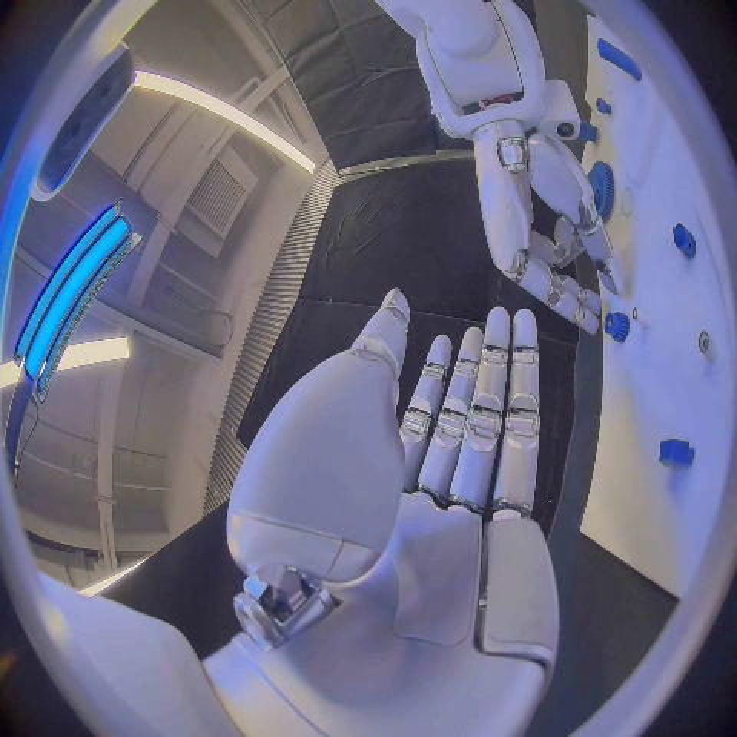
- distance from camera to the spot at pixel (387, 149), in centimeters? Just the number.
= 96.4
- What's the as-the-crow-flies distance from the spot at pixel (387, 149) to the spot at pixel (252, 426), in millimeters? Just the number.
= 1533
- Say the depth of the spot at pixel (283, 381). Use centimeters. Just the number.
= 104.3
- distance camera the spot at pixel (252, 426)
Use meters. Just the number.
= 1.075
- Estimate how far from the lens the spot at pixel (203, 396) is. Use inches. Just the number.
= 57.5
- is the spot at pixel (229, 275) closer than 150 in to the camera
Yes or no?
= Yes
